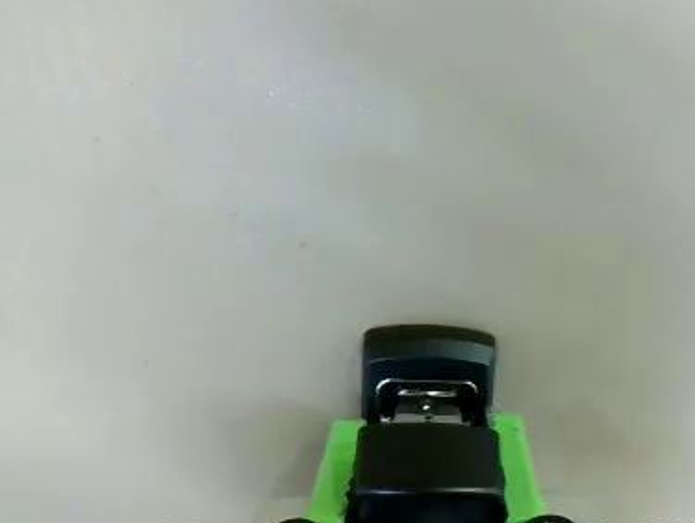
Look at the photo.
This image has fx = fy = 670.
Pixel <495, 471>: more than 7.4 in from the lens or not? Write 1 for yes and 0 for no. 0
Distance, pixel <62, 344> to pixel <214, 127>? 3.0 in
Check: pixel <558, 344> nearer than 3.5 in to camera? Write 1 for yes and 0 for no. 0
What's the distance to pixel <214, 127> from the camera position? 6.1 in
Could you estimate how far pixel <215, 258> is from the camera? 6.5 in
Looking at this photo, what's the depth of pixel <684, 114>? 5.6 in
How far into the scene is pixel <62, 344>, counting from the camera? 6.9 in
